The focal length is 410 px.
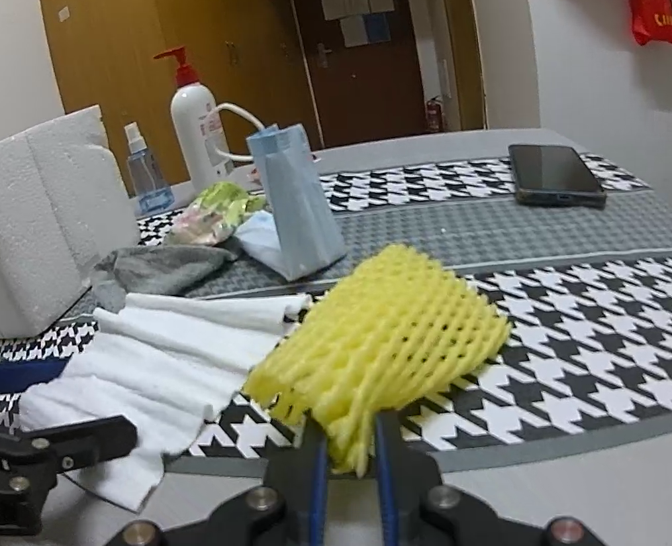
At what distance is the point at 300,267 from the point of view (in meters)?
0.244

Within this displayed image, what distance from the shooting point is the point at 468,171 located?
15.32 inches

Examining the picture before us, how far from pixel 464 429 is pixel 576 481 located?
4.6 centimetres

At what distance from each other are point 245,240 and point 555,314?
0.208m

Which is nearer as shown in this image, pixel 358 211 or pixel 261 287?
pixel 261 287

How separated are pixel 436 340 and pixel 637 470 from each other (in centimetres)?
8.9

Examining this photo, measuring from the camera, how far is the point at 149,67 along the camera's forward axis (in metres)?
1.325

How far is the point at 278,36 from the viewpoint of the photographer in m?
2.791

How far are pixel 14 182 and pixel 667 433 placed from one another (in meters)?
0.430

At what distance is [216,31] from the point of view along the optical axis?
172.5 centimetres

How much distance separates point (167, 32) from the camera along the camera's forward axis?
129.1 centimetres

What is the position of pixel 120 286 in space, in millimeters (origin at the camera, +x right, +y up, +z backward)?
(-168, -7, -284)

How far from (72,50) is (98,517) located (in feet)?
6.190

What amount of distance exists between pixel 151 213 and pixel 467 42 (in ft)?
8.528

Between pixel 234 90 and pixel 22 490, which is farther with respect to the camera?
pixel 234 90

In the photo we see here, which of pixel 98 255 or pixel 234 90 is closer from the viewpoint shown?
pixel 98 255

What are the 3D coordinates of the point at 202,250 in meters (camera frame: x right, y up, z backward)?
(-0.094, 0.017, -0.276)

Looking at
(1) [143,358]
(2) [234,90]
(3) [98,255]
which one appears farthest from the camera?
(2) [234,90]

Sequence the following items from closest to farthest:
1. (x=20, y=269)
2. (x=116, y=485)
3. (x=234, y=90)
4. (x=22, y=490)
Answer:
1. (x=22, y=490)
2. (x=116, y=485)
3. (x=20, y=269)
4. (x=234, y=90)

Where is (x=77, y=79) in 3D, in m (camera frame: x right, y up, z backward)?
(-1.110, 0.867, -1.346)

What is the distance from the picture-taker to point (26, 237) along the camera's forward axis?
260 mm

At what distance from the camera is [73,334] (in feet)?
0.862

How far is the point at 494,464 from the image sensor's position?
0.118 meters
